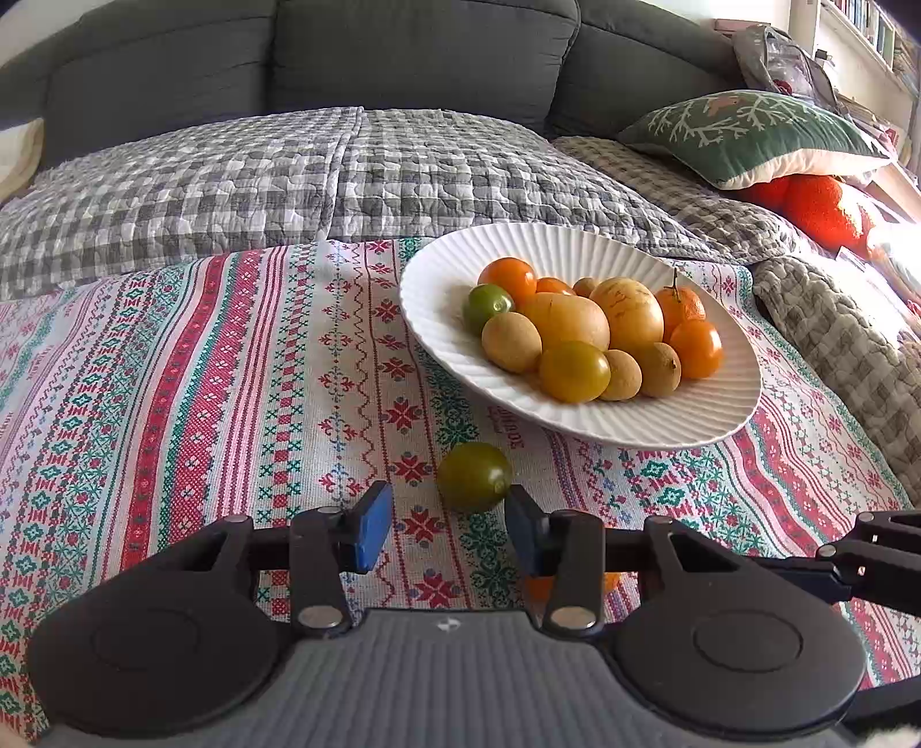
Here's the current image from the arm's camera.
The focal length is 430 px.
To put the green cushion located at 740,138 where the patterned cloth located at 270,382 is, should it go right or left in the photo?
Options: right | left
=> left
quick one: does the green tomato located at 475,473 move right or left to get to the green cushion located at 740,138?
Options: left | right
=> right
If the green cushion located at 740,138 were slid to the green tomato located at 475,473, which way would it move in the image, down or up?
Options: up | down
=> down
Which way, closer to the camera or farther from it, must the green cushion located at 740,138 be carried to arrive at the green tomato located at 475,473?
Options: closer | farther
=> closer
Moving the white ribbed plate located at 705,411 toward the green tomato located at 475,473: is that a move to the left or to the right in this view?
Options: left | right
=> left
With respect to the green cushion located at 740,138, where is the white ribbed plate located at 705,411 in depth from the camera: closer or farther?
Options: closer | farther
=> closer
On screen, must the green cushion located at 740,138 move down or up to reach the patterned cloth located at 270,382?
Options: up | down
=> down
